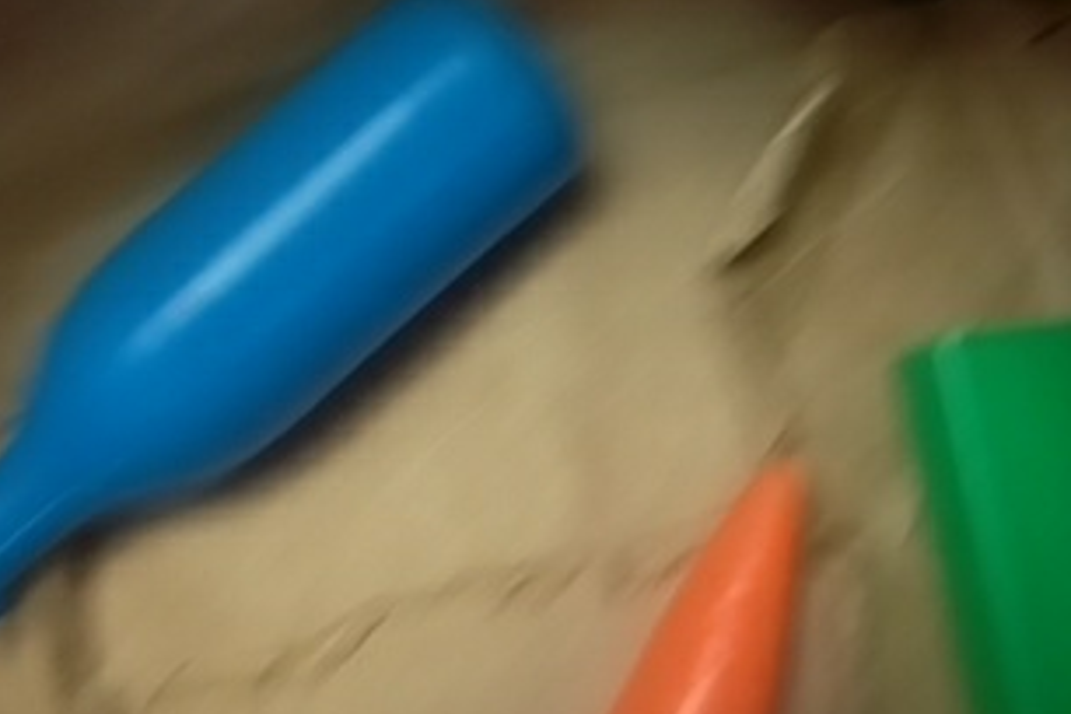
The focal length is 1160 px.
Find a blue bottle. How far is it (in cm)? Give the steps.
Location: (414, 152)
Endpoints: (132, 236), (297, 422)
Apparent span = sqrt((297 - 132)^2 + (422 - 236)^2) = 249 px
True span ≈ 3.1 cm
Distance = focal length * true span / apparent span = 1160 * 3.1 / 249 = 14.4 cm
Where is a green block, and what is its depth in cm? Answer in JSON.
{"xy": [1051, 544], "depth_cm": 15.2}
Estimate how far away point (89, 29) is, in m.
0.15
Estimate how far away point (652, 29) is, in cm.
16.8
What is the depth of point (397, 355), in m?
0.17
